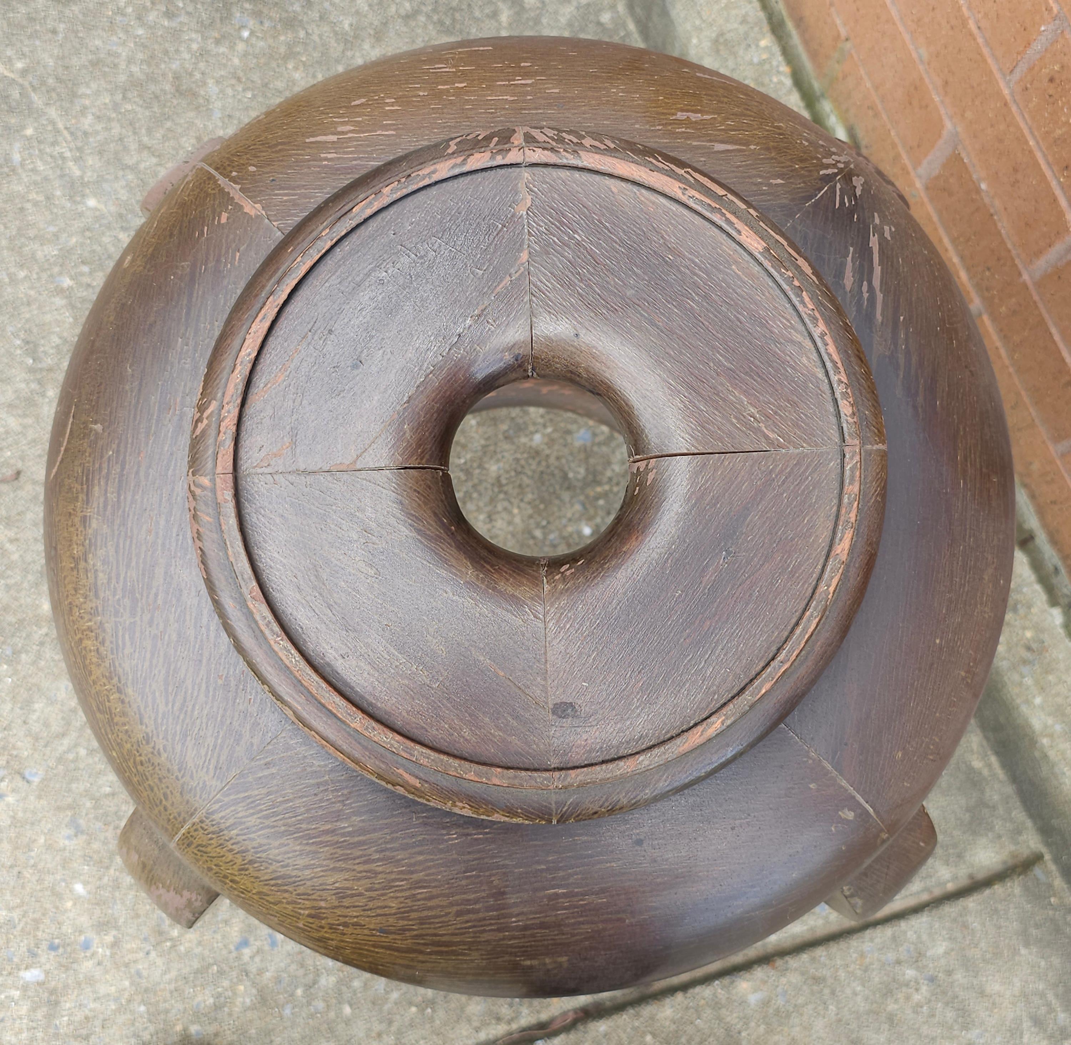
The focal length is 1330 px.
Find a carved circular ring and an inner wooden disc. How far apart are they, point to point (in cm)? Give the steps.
Carved circular ring: pixel (629, 535), depth ≈ 50.1 cm
Inner wooden disc: pixel (599, 608), depth ≈ 49.6 cm
Gap across the image ≈ 3.0 cm
Depth gap = 50.1 − 49.6 = 0.5 cm
Distance = √(gap across the image² + depth gap²) = √(3.0² + 0.5²) = 3.0 cm
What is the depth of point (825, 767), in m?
0.531
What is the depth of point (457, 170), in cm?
49.2
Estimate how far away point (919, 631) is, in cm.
53.9
